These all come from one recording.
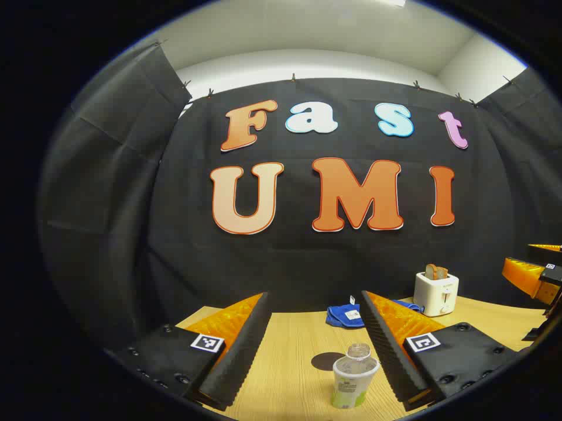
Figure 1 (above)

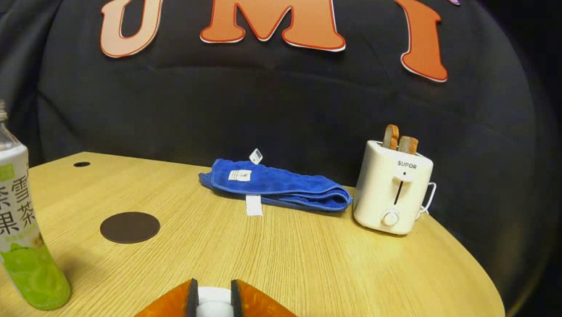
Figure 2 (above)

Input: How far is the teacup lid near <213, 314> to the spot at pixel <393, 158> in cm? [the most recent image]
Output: 37.2 cm.
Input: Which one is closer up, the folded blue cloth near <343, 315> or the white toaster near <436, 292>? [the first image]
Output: The white toaster.
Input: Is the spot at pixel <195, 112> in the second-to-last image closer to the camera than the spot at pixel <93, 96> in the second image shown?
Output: No.
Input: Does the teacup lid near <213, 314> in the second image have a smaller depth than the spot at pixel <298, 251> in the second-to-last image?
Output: Yes.
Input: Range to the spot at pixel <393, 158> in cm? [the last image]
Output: 37.2 cm.
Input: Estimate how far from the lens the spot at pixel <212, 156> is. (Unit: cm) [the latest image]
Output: 66.2 cm.
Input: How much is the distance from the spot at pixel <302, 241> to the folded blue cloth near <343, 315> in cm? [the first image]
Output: 35.4 cm.
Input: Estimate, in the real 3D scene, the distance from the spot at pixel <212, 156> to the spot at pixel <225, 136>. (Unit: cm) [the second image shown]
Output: 8.5 cm.
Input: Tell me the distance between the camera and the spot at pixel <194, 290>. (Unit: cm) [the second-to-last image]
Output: 70.1 cm.
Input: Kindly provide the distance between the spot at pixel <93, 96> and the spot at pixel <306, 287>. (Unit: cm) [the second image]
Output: 88.5 cm.
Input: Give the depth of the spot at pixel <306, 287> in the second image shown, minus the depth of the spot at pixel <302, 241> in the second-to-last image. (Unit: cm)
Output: -42.0 cm.
